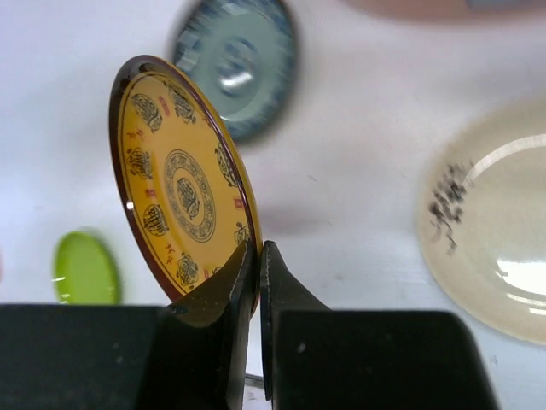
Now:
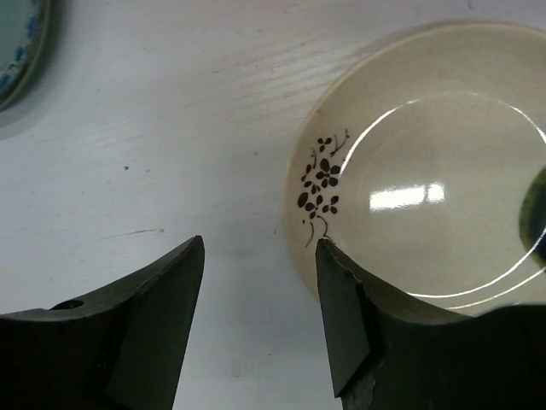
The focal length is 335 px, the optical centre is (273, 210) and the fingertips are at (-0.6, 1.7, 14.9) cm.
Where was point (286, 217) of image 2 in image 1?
[419, 217]
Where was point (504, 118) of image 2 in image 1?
out of view
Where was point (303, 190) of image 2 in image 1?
[433, 199]
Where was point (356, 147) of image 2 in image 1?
[479, 174]
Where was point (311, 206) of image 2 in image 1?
[439, 212]
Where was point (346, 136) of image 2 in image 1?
[471, 164]
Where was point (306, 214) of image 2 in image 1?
[434, 217]
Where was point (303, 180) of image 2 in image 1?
[434, 192]
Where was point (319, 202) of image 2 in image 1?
[446, 211]
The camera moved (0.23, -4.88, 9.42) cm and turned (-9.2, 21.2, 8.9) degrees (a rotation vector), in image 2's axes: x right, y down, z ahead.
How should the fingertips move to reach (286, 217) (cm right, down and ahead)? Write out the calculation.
Match in image 1: (419, 217)
Lens distortion: small
Corrected for the turn = (419, 217) rotated by (9.2, -21.2, -8.9) degrees = (283, 152)
Shift in y = 152 − 217 = -65 px
Pixels from centre = 152 − 210 = -58 px
Depth = (focal length × move down − pixels from centre × move ahead) ÷ shift = (335 × (-4.88) − (-58) × 9.42) ÷ (-65) = (-1634.8 − (-546.36)) ÷ (-65) = -1088.44 ÷ (-65) = 16.7 cm
Right of the camera = (x − centre x) × depth ÷ focal length = (286 − 273) × 16.7 ÷ 335 = 0.6 cm
Down from the camera = (y − centre y) × depth ÷ focal length = (217 − 210) × 16.7 ÷ 335 = 0.3 cm
From the fingertips = (right, down, depth) − fingertips = (0.6, 0.3, 16.7) − (-0.6, 1.7, 14.9) = (1.2, -1.4, 1.8) cm
Is that point where the fingertips would close? no
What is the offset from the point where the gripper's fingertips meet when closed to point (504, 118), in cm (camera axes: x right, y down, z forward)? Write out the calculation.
Match in image 1: out of view, so can't triangulate
Estimated depth ≈ 14.5 cm
Right of the camera ≈ 10.2 cm
Down from the camera ≈ -4.0 cm
From the fingertips = (right, down, depth) − fingertips = (10.2, -4.0, 14.5) − (-0.6, 1.7, 14.9) = (10.8, -5.7, -0.4) cm
Is that point where the fingertips would close? no
